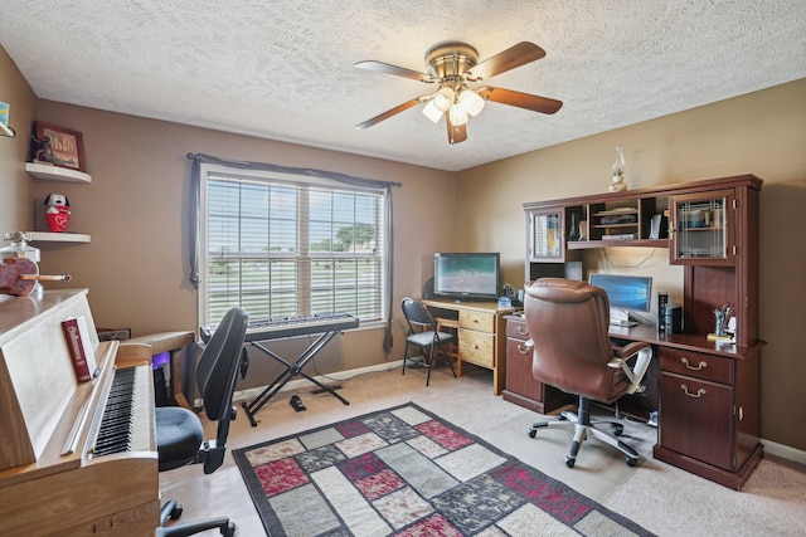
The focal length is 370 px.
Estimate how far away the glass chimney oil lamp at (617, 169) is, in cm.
297.1
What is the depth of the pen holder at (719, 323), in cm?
243.8
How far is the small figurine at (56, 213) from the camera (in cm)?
253.7
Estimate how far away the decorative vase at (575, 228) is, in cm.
320.1
